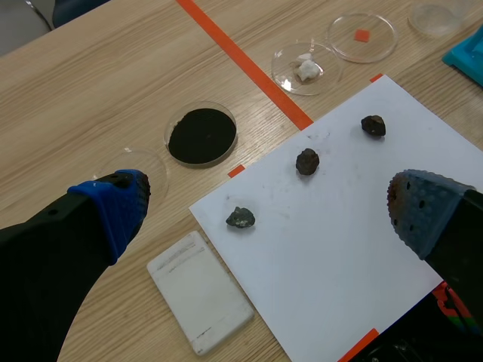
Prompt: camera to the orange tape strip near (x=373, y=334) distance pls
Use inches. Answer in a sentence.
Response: The distance between the camera and the orange tape strip near (x=373, y=334) comes out to 10.4 in.

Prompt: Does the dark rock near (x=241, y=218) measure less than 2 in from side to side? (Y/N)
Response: Y.

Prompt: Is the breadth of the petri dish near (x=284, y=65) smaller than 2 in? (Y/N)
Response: N.

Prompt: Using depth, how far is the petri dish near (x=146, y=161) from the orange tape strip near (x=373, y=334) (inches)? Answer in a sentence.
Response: A string stretched from the petri dish near (x=146, y=161) to the orange tape strip near (x=373, y=334) would measure 11.9 in.

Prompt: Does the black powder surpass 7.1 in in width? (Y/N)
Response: N.

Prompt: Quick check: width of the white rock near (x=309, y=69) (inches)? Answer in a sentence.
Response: From the image, the width of the white rock near (x=309, y=69) is estimated at 1.0 in.

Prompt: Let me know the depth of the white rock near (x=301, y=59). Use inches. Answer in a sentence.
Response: The z-distance from the camera to the white rock near (x=301, y=59) is 15.2 in.

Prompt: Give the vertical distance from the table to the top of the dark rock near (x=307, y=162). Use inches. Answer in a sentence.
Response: Measured up from the table, the highest point of the dark rock near (x=307, y=162) is at 0.8 in.

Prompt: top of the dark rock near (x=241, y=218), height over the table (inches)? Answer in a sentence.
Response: The top of the dark rock near (x=241, y=218) is 0.8 in above the table.

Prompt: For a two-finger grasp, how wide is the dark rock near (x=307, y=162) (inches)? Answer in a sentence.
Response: From the image, the width of the dark rock near (x=307, y=162) is estimated at 1.0 in.

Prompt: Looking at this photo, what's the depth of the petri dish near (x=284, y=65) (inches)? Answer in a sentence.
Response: Judging by eye, the petri dish near (x=284, y=65) is 15.6 in from the camera.

